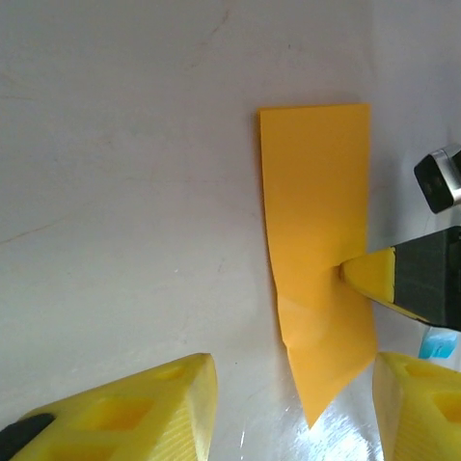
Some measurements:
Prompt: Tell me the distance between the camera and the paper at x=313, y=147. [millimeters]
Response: 235

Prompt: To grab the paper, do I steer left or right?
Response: right

